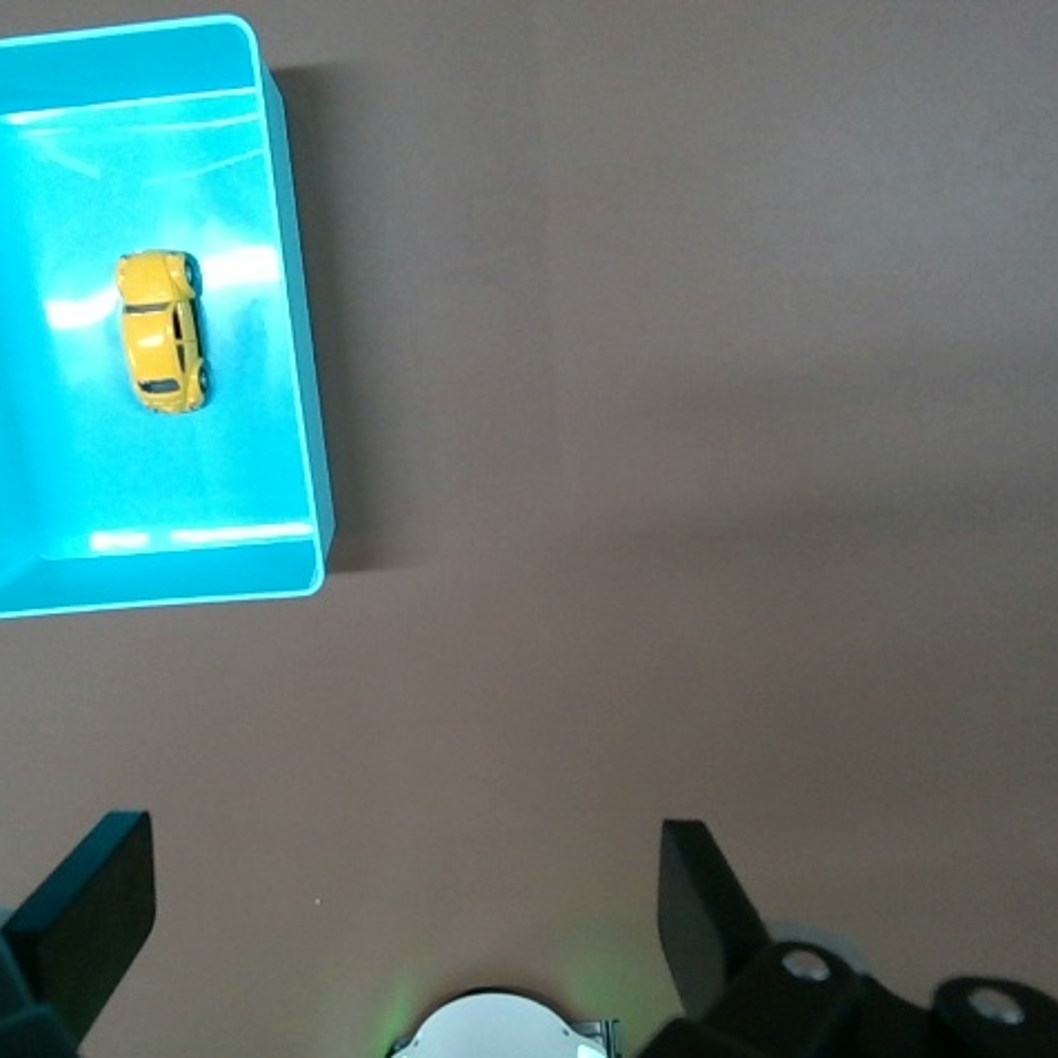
**From this view, does the yellow beetle car appear wider than 10 centimeters?
a) Yes
b) No**
b) No

**Imagine sliding the yellow beetle car seen at (x=156, y=283) to where the turquoise bin seen at (x=23, y=161) is: how far left/right, up/down and forward/back does it go, by the camera's axes?
a) left: 9.1 centimeters, down: 8.4 centimeters, forward: 0.7 centimeters
b) right: 9.1 centimeters, up: 8.4 centimeters, forward: 0.7 centimeters
c) left: 9.1 centimeters, up: 8.4 centimeters, forward: 0.7 centimeters
d) right: 9.1 centimeters, down: 8.4 centimeters, forward: 0.7 centimeters**
c) left: 9.1 centimeters, up: 8.4 centimeters, forward: 0.7 centimeters

